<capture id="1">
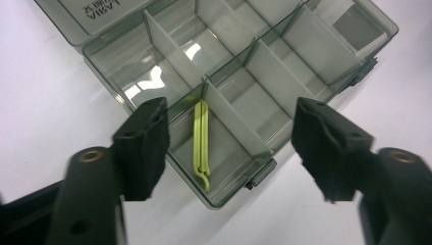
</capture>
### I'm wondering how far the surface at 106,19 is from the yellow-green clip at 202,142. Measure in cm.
11.8cm

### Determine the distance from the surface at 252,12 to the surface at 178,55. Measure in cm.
9.9cm

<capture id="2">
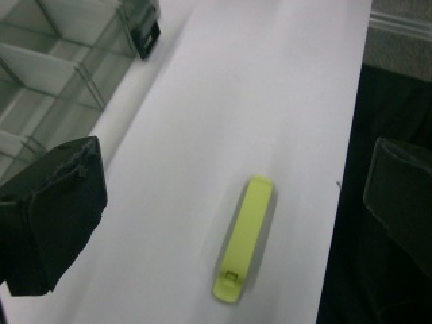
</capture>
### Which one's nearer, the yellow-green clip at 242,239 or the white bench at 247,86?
The yellow-green clip

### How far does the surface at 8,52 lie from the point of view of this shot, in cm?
16.5cm

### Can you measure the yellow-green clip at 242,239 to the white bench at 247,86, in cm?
10.6cm

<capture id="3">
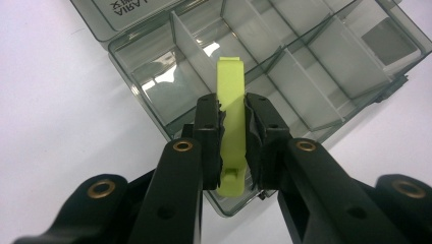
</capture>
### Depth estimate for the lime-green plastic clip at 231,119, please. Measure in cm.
9.7cm

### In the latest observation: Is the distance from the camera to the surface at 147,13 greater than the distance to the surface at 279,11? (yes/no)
No

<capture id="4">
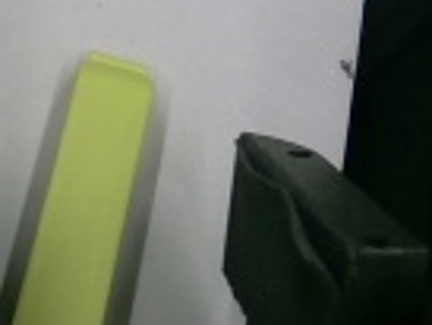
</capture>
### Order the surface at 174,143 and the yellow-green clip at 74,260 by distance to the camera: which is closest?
The yellow-green clip at 74,260

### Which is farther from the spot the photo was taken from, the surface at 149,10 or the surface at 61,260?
The surface at 149,10

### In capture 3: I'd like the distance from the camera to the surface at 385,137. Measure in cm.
18.9cm

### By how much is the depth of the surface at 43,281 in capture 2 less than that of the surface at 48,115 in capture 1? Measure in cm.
9.8cm

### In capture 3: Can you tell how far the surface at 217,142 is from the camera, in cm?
7.9cm

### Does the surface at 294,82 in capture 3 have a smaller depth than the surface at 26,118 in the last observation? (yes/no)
No

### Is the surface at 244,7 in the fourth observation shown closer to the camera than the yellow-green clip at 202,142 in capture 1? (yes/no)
Yes

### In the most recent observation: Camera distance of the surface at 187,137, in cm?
12.5cm

